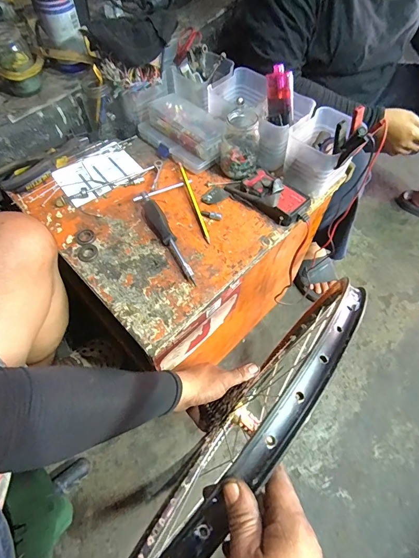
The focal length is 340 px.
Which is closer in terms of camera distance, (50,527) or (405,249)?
(50,527)

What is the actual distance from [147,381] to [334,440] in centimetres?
56.7

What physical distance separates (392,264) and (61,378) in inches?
39.78

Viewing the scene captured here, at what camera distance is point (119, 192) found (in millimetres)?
572

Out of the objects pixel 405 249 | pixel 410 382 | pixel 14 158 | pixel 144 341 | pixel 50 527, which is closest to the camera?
pixel 144 341

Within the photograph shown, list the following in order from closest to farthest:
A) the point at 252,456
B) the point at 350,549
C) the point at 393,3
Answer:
the point at 252,456 < the point at 393,3 < the point at 350,549

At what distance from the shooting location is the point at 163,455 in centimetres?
81.2

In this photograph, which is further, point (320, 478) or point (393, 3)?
point (320, 478)

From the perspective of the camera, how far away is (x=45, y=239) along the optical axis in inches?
16.94

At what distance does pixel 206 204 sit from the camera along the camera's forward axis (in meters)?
0.561

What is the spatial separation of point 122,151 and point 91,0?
1.724ft

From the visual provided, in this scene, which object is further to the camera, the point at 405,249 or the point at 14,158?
the point at 405,249

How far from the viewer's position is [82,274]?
49.6 centimetres

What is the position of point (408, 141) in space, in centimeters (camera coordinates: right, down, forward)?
(40.4, -28.5, 69.1)

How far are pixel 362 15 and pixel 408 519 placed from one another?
102.1 cm

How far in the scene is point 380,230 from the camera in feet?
3.691

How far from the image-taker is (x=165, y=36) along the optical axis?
1.830ft

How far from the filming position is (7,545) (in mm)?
402

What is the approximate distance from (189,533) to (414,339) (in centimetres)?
85.3

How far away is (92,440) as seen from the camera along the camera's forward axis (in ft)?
1.358

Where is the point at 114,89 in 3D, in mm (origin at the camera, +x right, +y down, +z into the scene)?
(-171, -340, 561)

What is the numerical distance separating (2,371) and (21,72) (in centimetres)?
50.9

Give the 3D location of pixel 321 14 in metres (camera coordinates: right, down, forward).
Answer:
(0.214, -0.506, 0.610)
